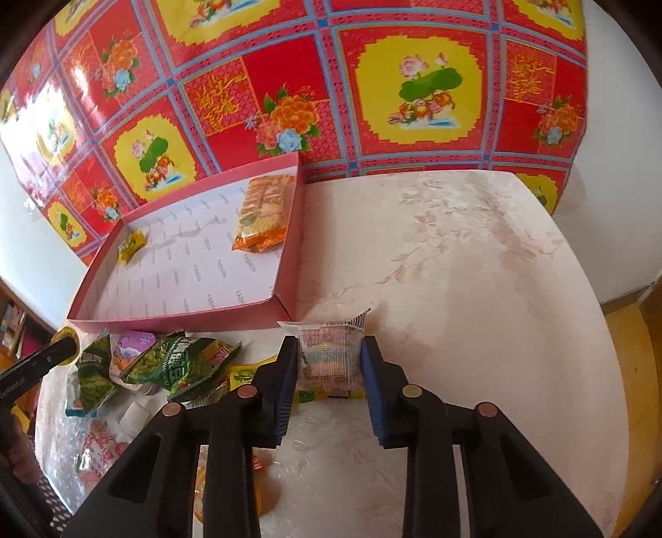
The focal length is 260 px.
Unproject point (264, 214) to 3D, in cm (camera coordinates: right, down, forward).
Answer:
(-5.0, -4.9, 18.8)

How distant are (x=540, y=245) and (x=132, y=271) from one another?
397mm

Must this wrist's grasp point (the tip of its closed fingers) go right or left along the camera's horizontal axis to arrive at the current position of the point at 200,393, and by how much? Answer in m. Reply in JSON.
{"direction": "left", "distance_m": 0.071}

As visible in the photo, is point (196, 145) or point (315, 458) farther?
point (196, 145)

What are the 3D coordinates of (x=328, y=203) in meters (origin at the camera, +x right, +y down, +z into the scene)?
(-0.001, -0.066, 0.221)

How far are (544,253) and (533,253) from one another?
0.037 feet

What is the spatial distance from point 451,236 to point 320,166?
5.87 inches

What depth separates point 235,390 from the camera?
7.6 cm

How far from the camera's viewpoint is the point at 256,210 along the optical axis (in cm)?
19.3

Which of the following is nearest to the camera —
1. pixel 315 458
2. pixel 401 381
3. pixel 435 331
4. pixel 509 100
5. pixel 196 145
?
pixel 401 381

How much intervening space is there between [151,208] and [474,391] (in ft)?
1.250

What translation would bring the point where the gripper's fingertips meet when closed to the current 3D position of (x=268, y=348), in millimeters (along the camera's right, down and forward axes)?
(-39, 6, 18)

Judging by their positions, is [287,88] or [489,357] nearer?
[489,357]

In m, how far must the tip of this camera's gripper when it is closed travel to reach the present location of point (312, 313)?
0.034

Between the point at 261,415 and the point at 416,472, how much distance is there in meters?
0.049

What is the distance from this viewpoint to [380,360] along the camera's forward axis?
0.097 metres

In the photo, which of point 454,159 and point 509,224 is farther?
point 454,159

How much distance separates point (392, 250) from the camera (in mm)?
171

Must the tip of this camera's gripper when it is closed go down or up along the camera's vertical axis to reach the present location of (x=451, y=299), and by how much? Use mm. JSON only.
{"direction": "up", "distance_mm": 24}

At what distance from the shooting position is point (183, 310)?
0.179 m

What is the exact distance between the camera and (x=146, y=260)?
23.6cm

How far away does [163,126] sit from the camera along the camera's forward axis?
189mm

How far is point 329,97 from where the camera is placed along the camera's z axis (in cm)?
18.2

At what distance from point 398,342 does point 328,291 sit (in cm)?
5.6

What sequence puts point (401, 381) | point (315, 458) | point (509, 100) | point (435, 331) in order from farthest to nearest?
point (509, 100), point (435, 331), point (315, 458), point (401, 381)

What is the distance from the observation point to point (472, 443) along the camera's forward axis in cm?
5.6

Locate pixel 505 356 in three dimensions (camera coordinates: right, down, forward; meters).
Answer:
(0.094, 0.042, 0.109)
